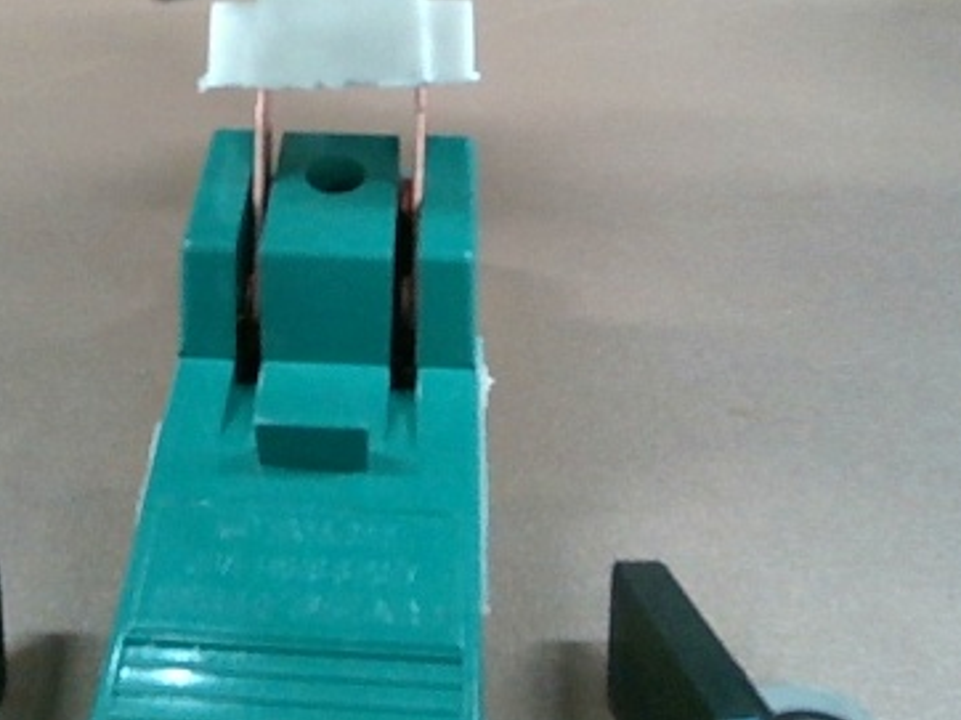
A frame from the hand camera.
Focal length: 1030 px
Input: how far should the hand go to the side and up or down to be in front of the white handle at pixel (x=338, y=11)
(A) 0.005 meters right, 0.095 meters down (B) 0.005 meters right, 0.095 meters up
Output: (B)
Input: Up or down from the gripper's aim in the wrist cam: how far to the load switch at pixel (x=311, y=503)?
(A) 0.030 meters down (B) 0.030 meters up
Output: (B)
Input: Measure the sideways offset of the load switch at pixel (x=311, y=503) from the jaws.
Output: 0.003 meters right
